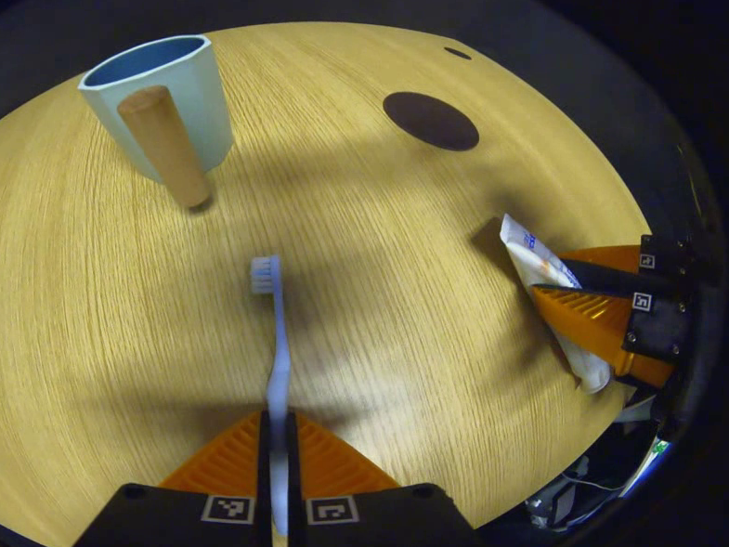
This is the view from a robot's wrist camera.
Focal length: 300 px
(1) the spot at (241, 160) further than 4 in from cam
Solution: Yes.
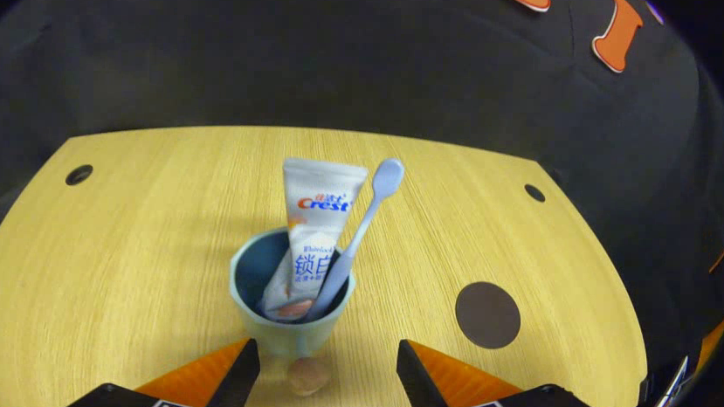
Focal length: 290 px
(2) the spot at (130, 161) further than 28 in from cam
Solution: No.
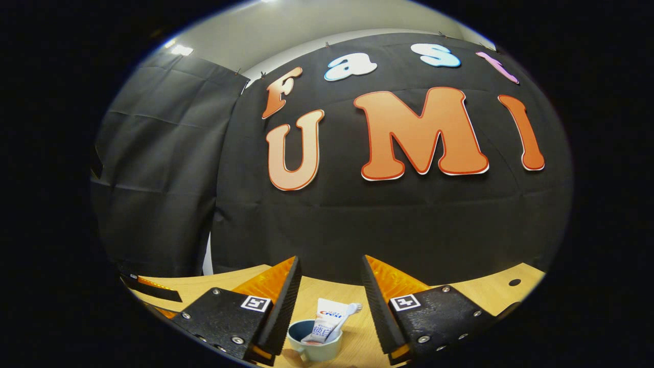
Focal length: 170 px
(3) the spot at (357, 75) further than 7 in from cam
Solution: Yes.
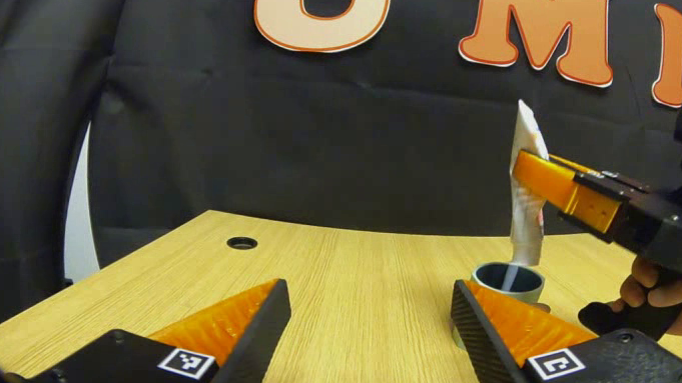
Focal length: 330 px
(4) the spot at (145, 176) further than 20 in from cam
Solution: Yes.
